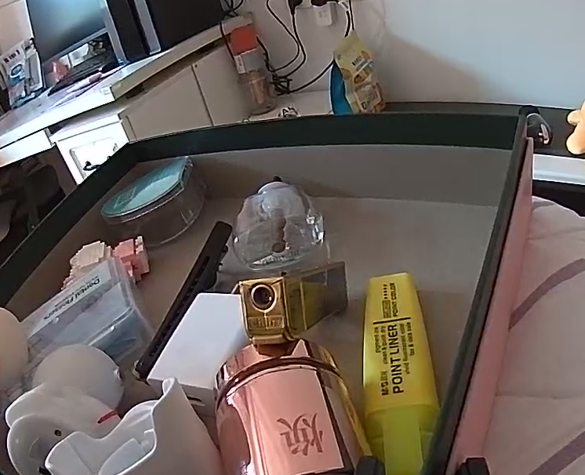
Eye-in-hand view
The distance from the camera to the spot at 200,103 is 1.22 m.
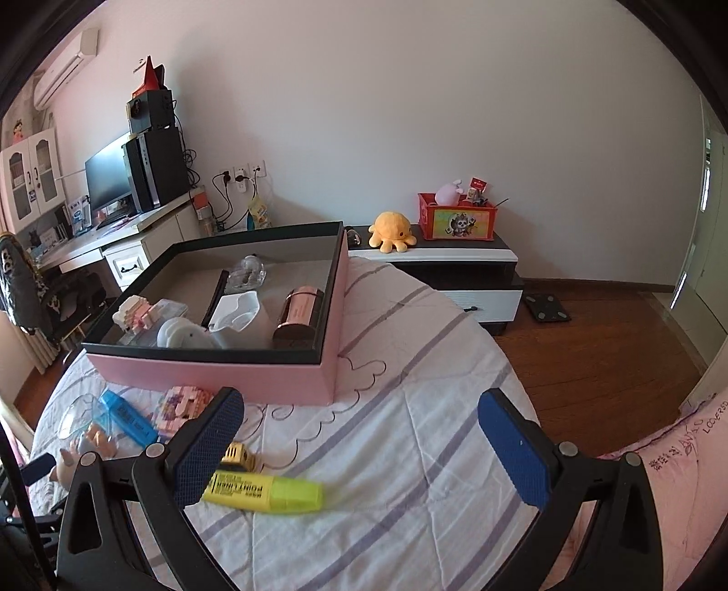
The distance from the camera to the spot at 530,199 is 1.21 m.
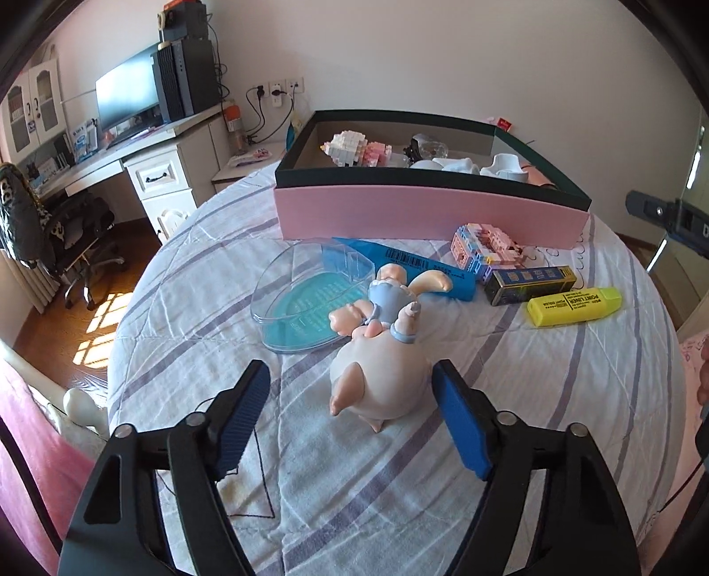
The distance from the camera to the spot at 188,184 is 0.85 m.
